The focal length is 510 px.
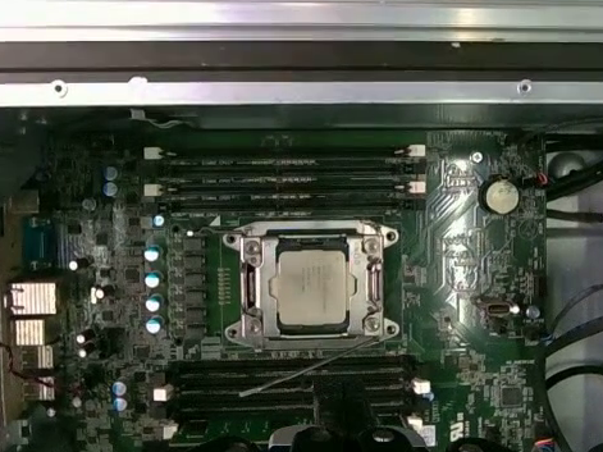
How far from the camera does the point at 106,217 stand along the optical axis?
0.296 m

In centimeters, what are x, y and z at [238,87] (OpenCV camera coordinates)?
(-1.8, -4.0, 14.7)

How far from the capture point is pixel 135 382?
303 millimetres

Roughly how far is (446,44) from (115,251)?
0.224 metres

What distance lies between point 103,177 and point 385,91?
201 millimetres

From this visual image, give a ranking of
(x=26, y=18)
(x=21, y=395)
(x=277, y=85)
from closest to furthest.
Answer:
(x=277, y=85)
(x=21, y=395)
(x=26, y=18)

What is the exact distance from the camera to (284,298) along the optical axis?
295 millimetres

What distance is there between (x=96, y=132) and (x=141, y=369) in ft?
0.460

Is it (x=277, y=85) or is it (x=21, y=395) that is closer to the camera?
(x=277, y=85)

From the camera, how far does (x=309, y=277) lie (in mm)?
294

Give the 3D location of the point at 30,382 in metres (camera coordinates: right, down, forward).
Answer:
(-0.150, 0.086, 0.285)

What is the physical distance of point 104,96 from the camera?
14.6 centimetres

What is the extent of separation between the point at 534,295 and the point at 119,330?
249 millimetres

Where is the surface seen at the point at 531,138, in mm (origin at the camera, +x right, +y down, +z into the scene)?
(139, -52, 301)

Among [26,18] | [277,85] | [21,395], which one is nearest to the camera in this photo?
[277,85]

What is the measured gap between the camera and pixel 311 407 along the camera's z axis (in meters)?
0.302

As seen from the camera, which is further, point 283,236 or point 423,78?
point 283,236

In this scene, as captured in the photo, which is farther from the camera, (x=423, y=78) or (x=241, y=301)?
(x=241, y=301)

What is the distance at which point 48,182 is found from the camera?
0.292 m

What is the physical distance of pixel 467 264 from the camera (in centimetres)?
30.6

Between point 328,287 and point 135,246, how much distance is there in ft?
0.376

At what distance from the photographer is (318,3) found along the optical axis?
31.2 centimetres
